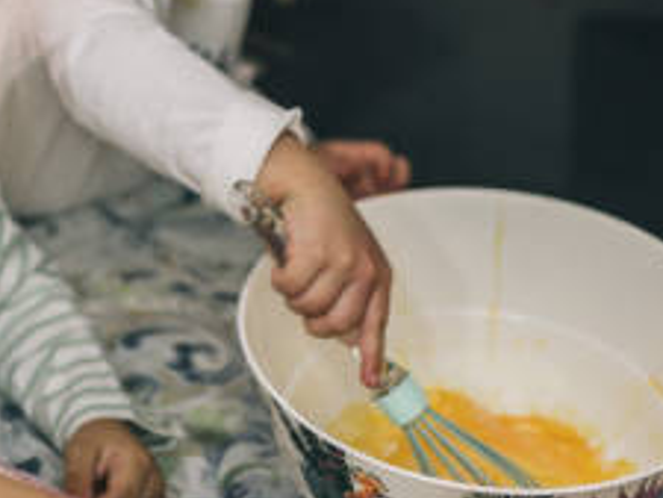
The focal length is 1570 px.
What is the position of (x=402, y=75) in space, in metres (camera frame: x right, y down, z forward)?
(0.06, -0.15, 1.36)

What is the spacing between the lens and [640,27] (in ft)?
4.75

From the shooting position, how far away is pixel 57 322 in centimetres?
89

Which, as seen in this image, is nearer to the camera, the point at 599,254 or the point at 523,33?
the point at 599,254

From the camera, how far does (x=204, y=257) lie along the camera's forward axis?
1031 mm

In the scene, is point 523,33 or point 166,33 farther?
point 523,33

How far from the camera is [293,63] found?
1374 mm

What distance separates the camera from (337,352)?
93 cm

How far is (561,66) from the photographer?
4.55ft

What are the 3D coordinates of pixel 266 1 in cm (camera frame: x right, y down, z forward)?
(-6, -23, 147)

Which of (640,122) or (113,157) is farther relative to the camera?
(640,122)

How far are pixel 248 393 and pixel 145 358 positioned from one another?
0.23ft

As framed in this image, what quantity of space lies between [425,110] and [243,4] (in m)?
0.21

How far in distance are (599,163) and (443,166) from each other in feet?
0.41

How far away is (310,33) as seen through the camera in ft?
4.65

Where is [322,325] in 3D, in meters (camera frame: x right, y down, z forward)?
(-0.01, 0.04, 0.84)

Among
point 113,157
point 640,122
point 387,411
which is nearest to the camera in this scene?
point 387,411

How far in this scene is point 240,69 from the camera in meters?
1.19

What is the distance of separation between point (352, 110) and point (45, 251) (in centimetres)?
37

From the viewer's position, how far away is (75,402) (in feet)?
2.79

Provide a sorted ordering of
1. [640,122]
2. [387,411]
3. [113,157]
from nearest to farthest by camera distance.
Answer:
[387,411] → [113,157] → [640,122]

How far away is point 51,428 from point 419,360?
0.24 metres

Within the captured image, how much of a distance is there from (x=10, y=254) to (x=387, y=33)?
581 mm
